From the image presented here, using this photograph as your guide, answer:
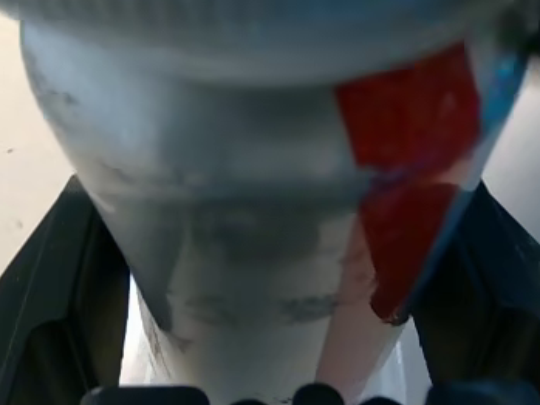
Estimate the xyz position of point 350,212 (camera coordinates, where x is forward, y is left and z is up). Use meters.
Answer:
(0.066, -0.008, -0.001)

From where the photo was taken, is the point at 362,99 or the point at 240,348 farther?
the point at 240,348

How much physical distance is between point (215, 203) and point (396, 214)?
0.02 metres

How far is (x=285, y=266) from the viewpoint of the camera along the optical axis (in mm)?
73

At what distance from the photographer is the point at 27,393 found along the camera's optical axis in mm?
75

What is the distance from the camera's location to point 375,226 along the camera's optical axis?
0.07m

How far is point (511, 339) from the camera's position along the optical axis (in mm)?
84

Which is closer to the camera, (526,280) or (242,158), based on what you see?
(242,158)

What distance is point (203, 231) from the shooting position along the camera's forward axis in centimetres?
6.8

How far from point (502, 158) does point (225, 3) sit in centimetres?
23.0

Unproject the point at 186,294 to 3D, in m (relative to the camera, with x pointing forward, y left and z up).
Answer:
(0.082, 0.011, -0.012)

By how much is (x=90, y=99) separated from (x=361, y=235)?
0.109 feet

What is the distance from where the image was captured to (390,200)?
0.07 metres

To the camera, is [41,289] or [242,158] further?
[41,289]

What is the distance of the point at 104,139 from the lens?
0.06 metres

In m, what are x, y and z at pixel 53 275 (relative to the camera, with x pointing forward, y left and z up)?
(0.085, 0.031, -0.010)

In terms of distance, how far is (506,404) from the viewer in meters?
0.07

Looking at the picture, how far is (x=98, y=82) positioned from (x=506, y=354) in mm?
63

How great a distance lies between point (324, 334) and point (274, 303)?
0.044 ft

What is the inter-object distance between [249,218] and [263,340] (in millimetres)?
30

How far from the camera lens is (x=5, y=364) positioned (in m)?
0.07
